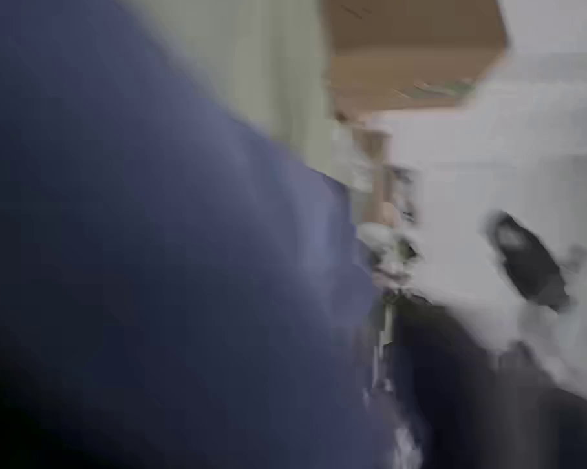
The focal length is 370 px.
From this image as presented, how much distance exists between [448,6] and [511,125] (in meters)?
2.44

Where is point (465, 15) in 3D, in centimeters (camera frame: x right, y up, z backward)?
(45.3, 52.5, -74.8)

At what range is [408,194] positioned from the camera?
311.2 cm

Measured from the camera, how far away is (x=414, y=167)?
311.5 centimetres

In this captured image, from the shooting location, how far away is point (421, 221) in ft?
10.34

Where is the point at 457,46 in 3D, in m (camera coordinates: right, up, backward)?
(0.413, 0.436, -0.758)

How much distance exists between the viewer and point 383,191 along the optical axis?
1891 millimetres

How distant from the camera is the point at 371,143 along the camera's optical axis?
184.7 cm

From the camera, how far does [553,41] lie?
162.5cm

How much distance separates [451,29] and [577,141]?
3.07 meters

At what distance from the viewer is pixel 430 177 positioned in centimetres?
310.6

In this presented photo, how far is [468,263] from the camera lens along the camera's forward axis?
308.9cm

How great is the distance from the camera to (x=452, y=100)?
1.12 meters

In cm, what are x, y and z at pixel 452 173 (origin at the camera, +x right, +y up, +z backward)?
(142.5, 48.6, -306.9)

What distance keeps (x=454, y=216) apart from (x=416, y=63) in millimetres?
2535
